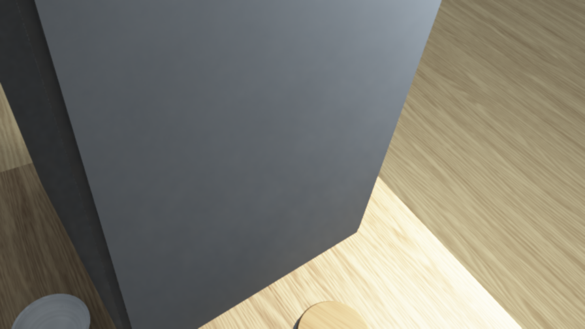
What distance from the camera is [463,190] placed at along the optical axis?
1.668 metres

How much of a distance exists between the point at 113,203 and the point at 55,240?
0.357 meters

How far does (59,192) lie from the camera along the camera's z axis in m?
0.481

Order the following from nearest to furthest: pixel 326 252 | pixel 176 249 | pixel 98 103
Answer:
1. pixel 98 103
2. pixel 176 249
3. pixel 326 252

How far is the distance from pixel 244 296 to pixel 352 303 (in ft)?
0.470

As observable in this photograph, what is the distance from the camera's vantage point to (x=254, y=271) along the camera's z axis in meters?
0.577

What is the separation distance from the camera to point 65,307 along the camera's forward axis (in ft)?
1.874

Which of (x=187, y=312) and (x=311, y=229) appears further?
(x=311, y=229)

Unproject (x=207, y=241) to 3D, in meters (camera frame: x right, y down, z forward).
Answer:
(-0.083, 0.075, 0.466)

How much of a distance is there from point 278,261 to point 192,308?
4.74 inches

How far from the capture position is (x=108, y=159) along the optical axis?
1.049 feet

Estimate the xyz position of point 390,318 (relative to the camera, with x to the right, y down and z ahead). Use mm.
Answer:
(128, 201, 622)

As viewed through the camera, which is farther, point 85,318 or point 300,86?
point 85,318

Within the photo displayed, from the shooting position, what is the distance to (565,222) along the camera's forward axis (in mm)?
1619

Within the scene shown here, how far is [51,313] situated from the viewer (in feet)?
1.865

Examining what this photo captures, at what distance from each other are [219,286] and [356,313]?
15.7cm

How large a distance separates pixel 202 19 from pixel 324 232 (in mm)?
398

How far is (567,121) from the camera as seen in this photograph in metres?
2.010

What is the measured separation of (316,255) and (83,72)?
1.536 ft

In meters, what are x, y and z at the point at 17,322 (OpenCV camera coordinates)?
(-0.310, 0.177, 0.539)

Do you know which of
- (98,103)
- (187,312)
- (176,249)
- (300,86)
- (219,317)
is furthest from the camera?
(219,317)

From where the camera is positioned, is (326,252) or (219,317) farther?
(326,252)

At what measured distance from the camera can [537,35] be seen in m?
2.496
